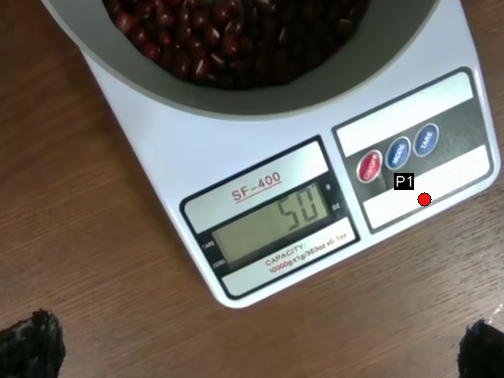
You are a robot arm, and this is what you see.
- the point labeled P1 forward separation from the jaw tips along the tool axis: 4 inches
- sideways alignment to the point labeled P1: right by 3 inches
